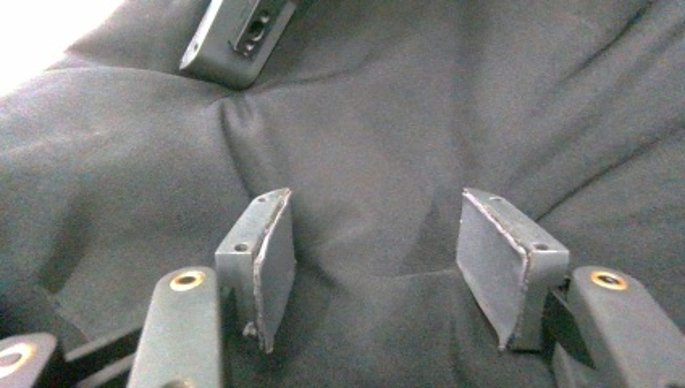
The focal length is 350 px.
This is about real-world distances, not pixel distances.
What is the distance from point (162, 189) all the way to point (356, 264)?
8.2 centimetres

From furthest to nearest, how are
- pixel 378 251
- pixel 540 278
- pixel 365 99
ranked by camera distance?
pixel 365 99, pixel 378 251, pixel 540 278

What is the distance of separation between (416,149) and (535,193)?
0.042 meters

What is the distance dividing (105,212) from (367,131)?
10.4 cm

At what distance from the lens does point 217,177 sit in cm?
13.8

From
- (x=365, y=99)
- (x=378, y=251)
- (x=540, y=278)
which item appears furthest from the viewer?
(x=365, y=99)

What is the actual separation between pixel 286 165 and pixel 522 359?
99mm

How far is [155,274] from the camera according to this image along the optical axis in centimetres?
12.0

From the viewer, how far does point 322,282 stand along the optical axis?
0.351 ft

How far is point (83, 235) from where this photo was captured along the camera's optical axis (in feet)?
0.418

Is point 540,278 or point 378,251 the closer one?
point 540,278

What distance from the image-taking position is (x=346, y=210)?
120 mm

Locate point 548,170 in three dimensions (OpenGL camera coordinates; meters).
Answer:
(0.066, 0.008, -0.112)

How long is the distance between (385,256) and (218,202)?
0.068 m

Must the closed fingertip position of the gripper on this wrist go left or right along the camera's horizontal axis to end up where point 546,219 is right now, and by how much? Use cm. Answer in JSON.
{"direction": "right", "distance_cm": 5.3}

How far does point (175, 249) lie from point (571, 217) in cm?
13.2

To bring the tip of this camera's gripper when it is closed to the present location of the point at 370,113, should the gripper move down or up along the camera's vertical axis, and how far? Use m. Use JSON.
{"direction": "up", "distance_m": 0.040}

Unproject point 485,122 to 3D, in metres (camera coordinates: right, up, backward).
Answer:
(0.051, 0.026, -0.126)

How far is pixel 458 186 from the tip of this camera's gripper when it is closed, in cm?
3.1

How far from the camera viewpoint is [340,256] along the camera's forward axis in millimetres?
111

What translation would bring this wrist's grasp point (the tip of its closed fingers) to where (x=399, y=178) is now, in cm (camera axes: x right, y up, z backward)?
(1.0, 1.3, -1.0)

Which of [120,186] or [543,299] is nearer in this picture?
[543,299]

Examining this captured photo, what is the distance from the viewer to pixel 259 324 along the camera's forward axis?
78 millimetres

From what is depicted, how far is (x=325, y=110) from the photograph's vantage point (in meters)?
0.150

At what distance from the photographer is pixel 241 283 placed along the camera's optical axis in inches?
2.92

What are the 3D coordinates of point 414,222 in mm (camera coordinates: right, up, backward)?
(23, -9, -113)

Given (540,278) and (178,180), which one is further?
(178,180)
